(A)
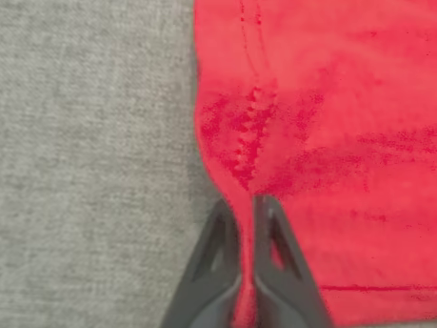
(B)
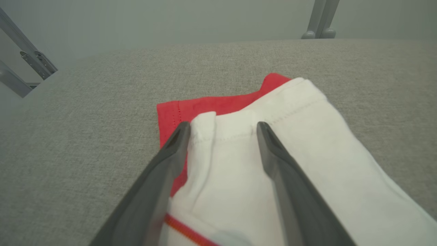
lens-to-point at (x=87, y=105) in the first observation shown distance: 111 millimetres
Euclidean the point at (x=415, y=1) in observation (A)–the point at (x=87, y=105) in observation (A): 105 millimetres
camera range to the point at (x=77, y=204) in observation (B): 106 millimetres
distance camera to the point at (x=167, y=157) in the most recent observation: 79 millimetres
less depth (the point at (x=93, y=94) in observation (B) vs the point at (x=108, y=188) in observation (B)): the point at (x=108, y=188) in observation (B)
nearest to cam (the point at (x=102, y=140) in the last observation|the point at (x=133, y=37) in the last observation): the point at (x=102, y=140) in the last observation
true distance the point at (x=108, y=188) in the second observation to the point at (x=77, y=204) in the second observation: 22 millimetres
